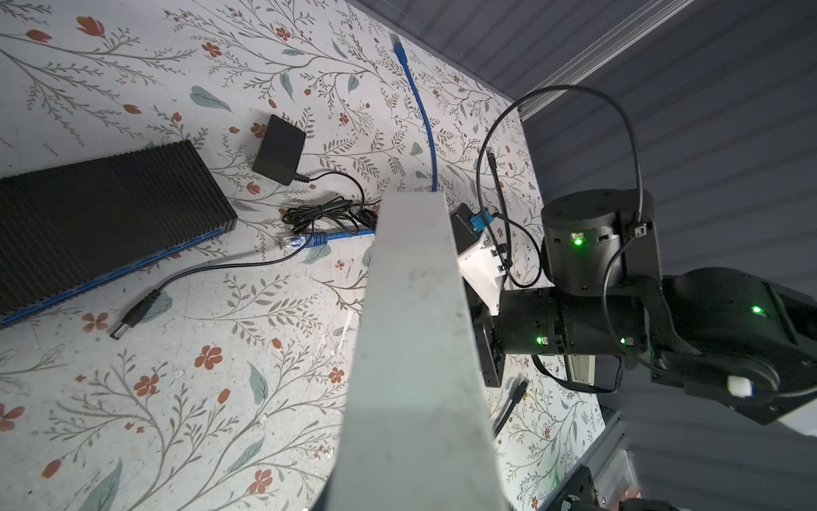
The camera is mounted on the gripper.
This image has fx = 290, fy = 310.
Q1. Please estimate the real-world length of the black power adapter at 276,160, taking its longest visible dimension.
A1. 5.3 centimeters

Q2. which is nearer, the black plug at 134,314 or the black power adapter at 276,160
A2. the black plug

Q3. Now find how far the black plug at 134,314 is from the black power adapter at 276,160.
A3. 15.1 centimeters

